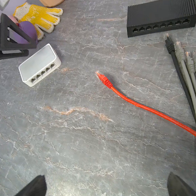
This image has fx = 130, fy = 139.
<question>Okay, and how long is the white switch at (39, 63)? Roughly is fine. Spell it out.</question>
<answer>One hundred six millimetres</answer>
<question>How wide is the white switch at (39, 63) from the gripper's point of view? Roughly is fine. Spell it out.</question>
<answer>Sixty-nine millimetres</answer>
